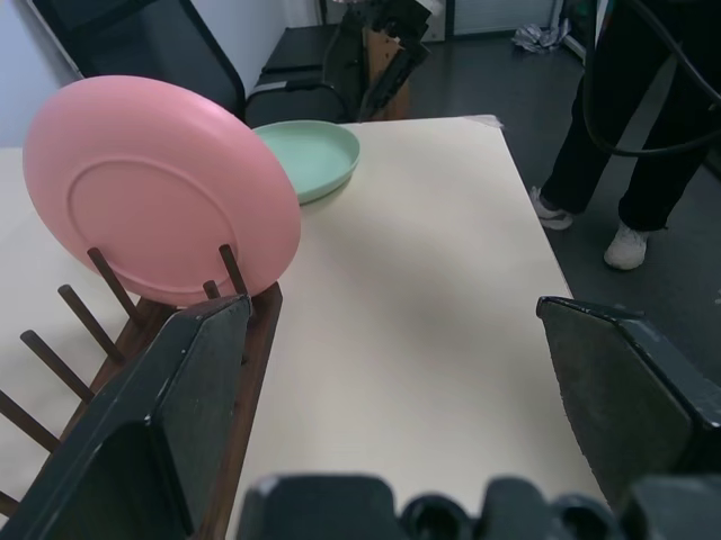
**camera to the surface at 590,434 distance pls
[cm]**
8.3 cm.

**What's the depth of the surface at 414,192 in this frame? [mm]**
469 mm.

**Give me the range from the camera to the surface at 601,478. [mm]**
80 mm.

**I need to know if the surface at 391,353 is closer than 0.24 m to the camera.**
No.

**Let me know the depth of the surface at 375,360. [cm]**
31.8 cm.

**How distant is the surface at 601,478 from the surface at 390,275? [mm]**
303 mm.

